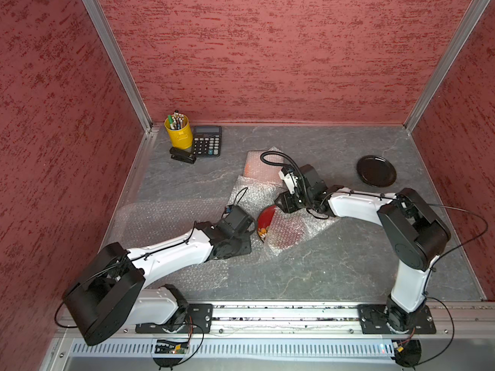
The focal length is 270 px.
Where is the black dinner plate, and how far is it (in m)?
(370, 168), 1.078 m
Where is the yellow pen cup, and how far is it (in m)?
(179, 128), 1.053 m
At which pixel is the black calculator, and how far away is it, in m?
(207, 139), 1.145 m
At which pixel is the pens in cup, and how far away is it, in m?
(177, 121), 1.014 m
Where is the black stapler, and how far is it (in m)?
(182, 155), 1.089 m
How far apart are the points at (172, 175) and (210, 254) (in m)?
0.535
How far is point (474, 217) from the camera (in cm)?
88.8
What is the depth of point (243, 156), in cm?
112.4
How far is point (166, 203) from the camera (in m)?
0.978
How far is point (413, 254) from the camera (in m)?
0.497
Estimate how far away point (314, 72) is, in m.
1.051
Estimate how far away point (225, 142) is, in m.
1.177
